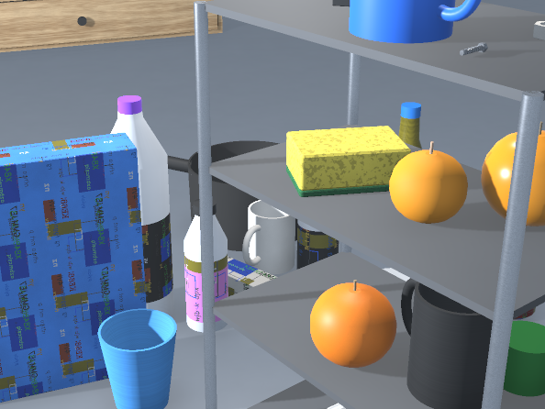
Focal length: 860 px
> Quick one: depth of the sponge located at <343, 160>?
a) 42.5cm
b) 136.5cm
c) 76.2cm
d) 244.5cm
c
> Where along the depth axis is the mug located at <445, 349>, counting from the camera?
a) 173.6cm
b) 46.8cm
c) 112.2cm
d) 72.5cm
d
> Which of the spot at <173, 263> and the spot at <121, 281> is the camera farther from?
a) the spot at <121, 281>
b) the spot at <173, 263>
b
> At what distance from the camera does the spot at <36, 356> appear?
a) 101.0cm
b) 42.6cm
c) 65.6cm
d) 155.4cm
a
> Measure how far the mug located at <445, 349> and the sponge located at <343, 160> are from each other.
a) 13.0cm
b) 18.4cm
b
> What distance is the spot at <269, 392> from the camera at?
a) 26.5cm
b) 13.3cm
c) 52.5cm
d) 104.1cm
d
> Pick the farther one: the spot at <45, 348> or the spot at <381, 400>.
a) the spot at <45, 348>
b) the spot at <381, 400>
a
